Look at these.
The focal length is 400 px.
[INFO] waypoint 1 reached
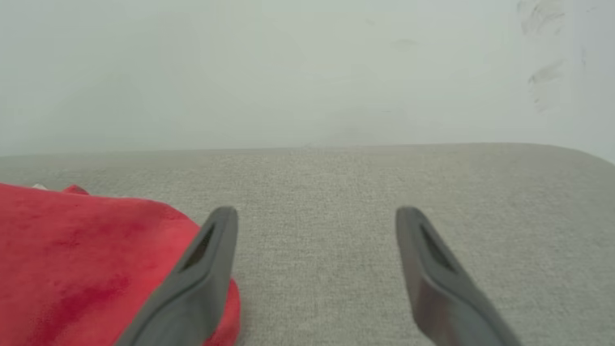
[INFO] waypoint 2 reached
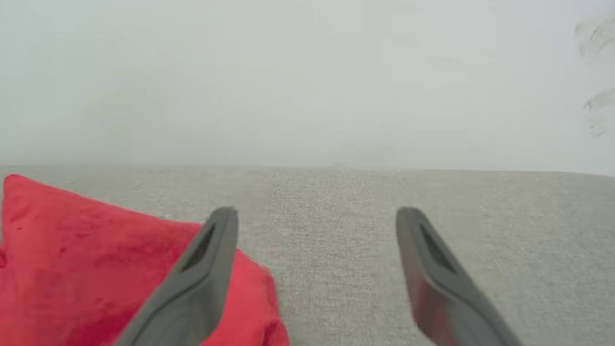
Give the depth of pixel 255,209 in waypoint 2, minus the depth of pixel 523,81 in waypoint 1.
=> -9.8 inches
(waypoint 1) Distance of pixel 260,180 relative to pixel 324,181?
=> about 2.2 inches
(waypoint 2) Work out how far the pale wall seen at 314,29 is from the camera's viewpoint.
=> about 20.8 inches
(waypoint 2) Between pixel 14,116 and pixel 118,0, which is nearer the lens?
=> pixel 118,0
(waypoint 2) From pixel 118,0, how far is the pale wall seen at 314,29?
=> about 10.4 inches
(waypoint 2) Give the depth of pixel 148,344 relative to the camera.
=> about 2.7 inches
